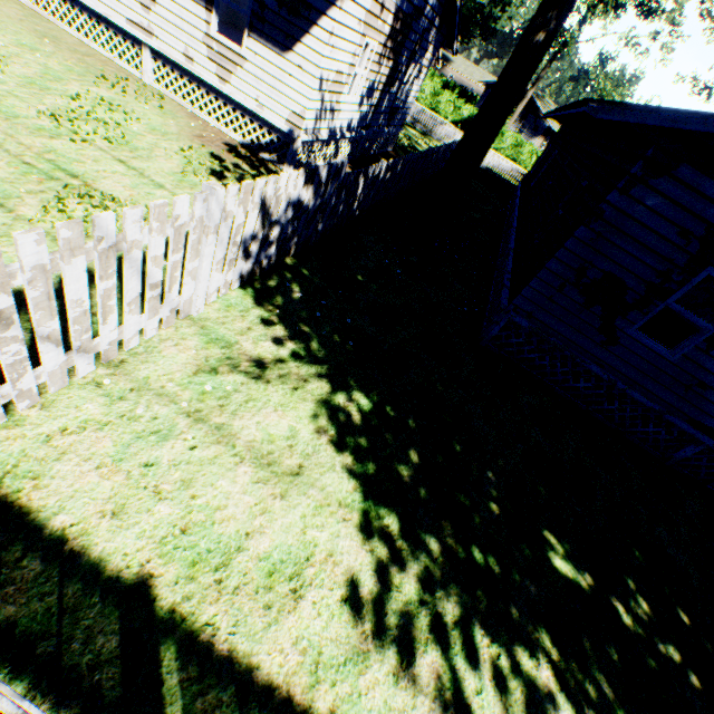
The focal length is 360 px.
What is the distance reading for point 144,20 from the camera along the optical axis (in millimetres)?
9625

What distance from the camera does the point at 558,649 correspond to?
4164 mm

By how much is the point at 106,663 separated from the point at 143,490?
1.31 meters

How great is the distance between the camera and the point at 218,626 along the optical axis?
120 inches

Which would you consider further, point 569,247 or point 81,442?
point 569,247

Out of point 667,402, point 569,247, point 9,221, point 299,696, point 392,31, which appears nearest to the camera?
point 299,696

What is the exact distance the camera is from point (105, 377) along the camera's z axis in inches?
161

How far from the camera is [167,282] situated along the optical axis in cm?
428

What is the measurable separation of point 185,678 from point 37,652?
3.45ft

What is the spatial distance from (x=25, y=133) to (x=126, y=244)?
588 centimetres

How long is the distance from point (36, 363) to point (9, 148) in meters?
4.86

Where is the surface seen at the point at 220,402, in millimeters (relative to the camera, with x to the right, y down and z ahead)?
(-1723, 570, 4500)

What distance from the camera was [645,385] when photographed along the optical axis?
24.5 ft

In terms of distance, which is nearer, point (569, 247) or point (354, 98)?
point (569, 247)

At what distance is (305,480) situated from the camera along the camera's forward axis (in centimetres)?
427

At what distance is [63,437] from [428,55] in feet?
60.7

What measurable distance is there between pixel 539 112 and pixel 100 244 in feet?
179

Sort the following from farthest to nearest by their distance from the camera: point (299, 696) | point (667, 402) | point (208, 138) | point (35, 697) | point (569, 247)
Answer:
point (208, 138) → point (667, 402) → point (569, 247) → point (299, 696) → point (35, 697)

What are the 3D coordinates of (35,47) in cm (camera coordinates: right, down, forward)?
(-823, -791, 912)

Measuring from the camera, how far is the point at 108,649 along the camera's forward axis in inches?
106

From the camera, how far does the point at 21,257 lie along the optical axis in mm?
2588

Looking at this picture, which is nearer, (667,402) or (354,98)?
(667,402)

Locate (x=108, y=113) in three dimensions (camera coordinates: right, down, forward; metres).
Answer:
(-5.84, -5.73, 8.40)
